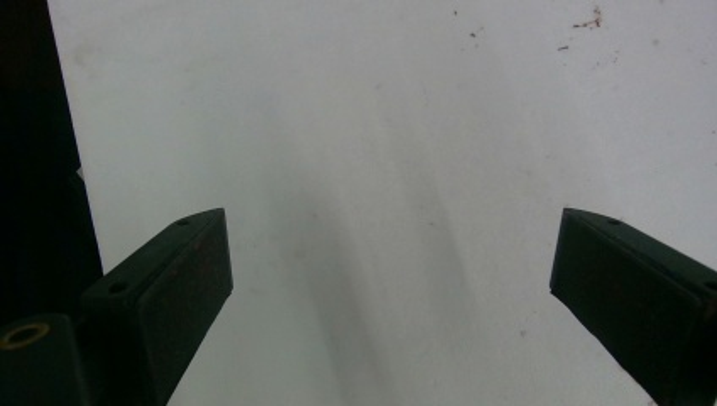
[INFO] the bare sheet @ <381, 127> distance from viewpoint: 6.4 in
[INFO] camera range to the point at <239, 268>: 6.2 in
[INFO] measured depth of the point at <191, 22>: 6.7 in
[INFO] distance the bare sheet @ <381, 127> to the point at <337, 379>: 4.3 in
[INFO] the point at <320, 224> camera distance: 6.3 in
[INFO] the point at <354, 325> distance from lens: 6.0 in
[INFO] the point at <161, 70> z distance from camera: 6.6 in
